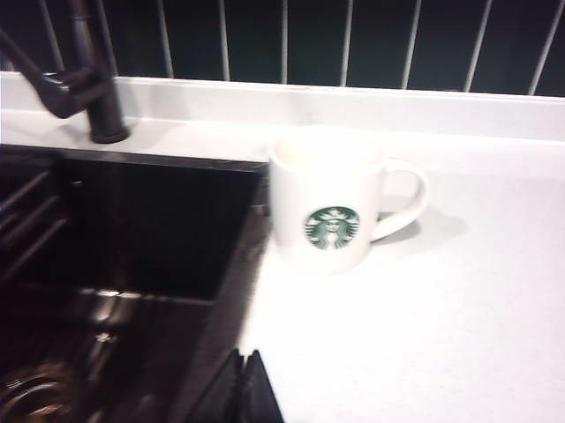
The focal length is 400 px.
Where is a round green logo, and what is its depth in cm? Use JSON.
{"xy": [330, 228], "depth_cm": 28.3}
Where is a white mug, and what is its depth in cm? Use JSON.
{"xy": [350, 160], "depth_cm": 32.3}
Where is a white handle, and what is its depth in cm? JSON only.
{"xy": [403, 218], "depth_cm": 32.9}
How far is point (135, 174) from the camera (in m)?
0.459
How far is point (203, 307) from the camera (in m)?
0.542
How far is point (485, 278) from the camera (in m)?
0.311
